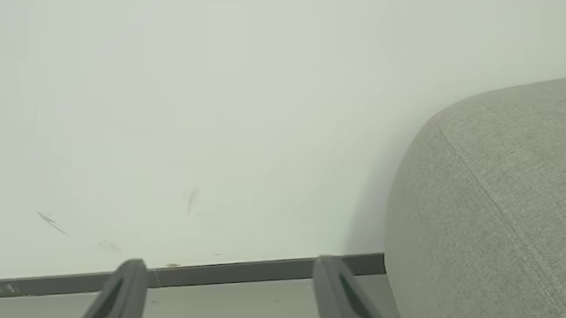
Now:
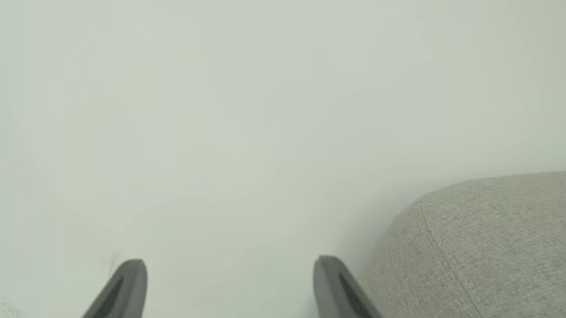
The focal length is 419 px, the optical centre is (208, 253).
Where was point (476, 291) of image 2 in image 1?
[469, 162]
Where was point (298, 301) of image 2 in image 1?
[344, 215]
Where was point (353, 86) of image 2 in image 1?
[377, 29]
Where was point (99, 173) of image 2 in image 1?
[180, 122]
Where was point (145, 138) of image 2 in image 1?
[215, 89]
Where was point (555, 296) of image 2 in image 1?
[520, 154]
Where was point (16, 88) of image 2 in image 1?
[116, 61]
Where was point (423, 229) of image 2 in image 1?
[436, 131]
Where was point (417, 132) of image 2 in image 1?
[431, 59]
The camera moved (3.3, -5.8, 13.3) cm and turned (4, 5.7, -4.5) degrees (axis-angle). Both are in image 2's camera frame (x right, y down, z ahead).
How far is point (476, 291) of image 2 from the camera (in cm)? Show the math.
In image 1: (469, 162)
Lens distortion: small
With the camera's turn undone = (469, 162) rotated by (-4, -5.7, 4.5) degrees = (417, 214)
Parallax in y = 214 - 291 = -77 px
Pixels from centre = 214 - 253 = -39 px
Depth = (focal length * move down - pixels from centre * move ahead) / parallax = (419 * (-5.8) - (-39) * 13.3) / (-77) = (-2430.2 - (-518.7)) / (-77) = -1911.5 / (-77) = 24.8 cm
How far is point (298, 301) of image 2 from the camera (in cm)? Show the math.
In image 1: (344, 215)
Lens distortion: small
With the camera's turn undone = (344, 215) rotated by (-4, -5.7, 4.5) degrees = (300, 254)
Parallax in y = 254 - 301 = -47 px
Pixels from centre = 254 - 253 = 1 px
Depth = (focal length * move down - pixels from centre * move ahead) / parallax = (419 * (-5.8) - 1 * 13.3) / (-47) = (-2430.2 - 13.3) / (-47) = -2443.5 / (-47) = 52.0 cm
